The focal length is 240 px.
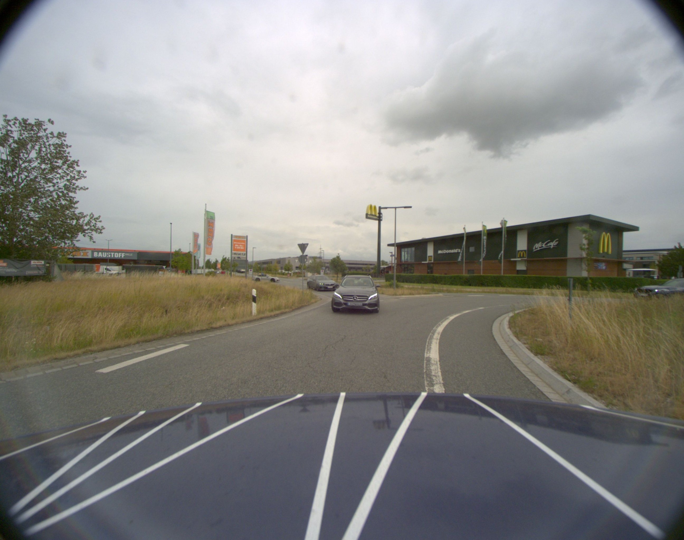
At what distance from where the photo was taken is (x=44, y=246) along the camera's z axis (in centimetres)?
1522

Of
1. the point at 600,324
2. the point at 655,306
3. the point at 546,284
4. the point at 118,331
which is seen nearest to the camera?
the point at 118,331

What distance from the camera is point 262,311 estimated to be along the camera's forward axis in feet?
34.2

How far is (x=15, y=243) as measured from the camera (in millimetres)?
13852

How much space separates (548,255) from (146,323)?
149 ft

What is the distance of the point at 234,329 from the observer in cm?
717

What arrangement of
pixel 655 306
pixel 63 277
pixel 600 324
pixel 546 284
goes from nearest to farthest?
pixel 600 324 < pixel 655 306 < pixel 63 277 < pixel 546 284

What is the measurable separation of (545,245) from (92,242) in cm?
5058

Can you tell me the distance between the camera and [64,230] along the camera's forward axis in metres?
15.0

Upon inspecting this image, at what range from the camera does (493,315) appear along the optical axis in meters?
9.58

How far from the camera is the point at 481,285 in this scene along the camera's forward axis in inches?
1240

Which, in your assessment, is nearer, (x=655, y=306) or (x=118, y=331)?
(x=118, y=331)

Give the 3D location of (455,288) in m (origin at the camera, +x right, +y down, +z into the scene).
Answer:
(13.40, 1.84, 28.65)

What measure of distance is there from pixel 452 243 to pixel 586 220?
2115 centimetres

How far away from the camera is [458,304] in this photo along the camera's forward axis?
13378 millimetres

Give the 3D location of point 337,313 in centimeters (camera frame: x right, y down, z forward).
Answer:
(-23, 159, 935)

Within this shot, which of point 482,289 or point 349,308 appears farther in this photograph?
point 482,289

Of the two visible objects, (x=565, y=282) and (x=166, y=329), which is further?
(x=565, y=282)

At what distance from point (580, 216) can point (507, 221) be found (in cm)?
799

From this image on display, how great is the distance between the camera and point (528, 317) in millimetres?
7962

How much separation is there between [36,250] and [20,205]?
2915 millimetres

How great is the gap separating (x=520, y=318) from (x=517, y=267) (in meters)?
37.4

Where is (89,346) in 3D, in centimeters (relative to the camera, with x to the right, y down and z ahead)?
(-544, 157, 514)
